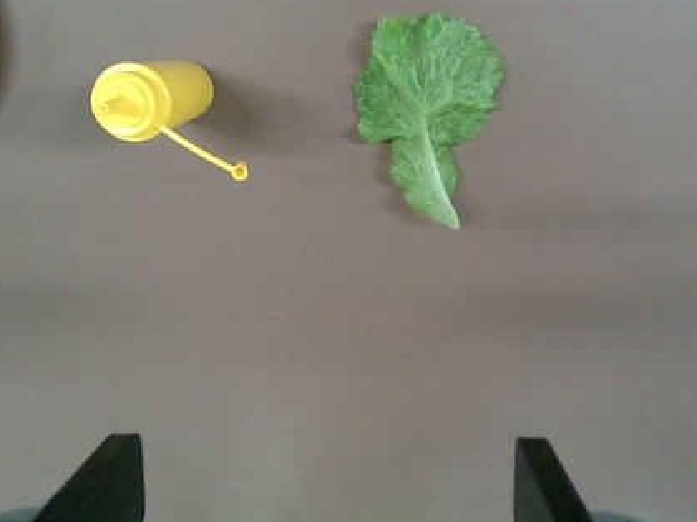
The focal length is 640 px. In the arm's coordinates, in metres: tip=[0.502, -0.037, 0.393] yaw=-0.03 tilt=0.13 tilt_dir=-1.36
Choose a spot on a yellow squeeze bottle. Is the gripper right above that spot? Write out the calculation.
Yellow squeeze bottle: pixel (153, 98)
Where the gripper would land: (346, 179)
Gap right in the picture: about -0.111 m
Gap up in the picture: about 0.078 m
Picture right, in the arm's axes = (cos(yaw), sin(yaw)) = (cos(-0.03), sin(-0.03)) = (1.000, -0.030)
Picture up, in the arm's axes = (-sin(yaw), cos(yaw)) = (0.030, 1.000)
Move = gap right * picture right + gap up * picture up = -0.111 * (1.000, -0.030) + 0.078 * (0.030, 1.000) = (-0.109, 0.081) m
Target = tip + move = (0.502, -0.037) + (-0.109, 0.081) = (0.393, 0.044) m
Length of the move = sqrt((-0.109)^2 + 0.081^2) = 0.136 m
Lined up (within 0.02 m)? 0.136 >= 0.02, so no
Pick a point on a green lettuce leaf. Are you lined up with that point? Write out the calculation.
Green lettuce leaf: pixel (427, 101)
Where the gripper would land: (346, 179)
Gap right in the picture: about 0.066 m
Gap up in the picture: about 0.066 m
Picture right, in the arm's axes = (cos(yaw), sin(yaw)) = (cos(-0.03), sin(-0.03)) = (1.000, -0.030)
Picture up, in the arm's axes = (-sin(yaw), cos(yaw)) = (0.030, 1.000)
Move = gap right * picture right + gap up * picture up = 0.066 * (1.000, -0.030) + 0.066 * (0.030, 1.000) = (0.068, 0.064) m
Target = tip + move = (0.502, -0.037) + (0.068, 0.064) = (0.570, 0.027) m
Length of the move = sqrt(0.068^2 + 0.064^2) = 0.093 m
Lined up (within 0.02 m)? 0.093 >= 0.02, so no
